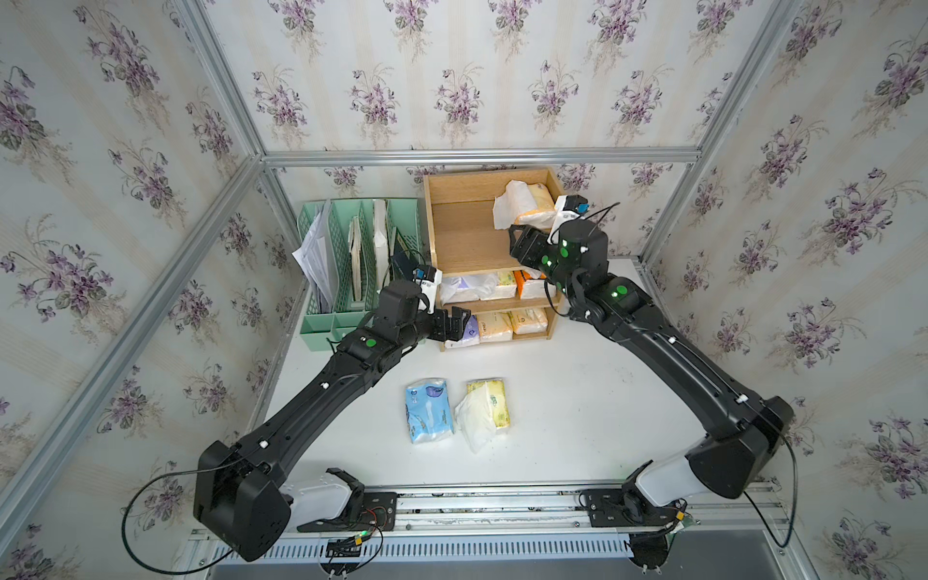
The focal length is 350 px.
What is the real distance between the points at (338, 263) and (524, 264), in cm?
62.8
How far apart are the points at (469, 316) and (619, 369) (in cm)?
49.4
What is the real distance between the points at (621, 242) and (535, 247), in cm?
75.1
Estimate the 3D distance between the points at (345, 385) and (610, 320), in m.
0.383
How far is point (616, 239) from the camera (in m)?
1.218
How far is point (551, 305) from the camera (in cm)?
61.8
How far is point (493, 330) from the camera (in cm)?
97.0
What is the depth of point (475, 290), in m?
0.849
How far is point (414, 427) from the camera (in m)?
0.835
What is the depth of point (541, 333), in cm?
100.3
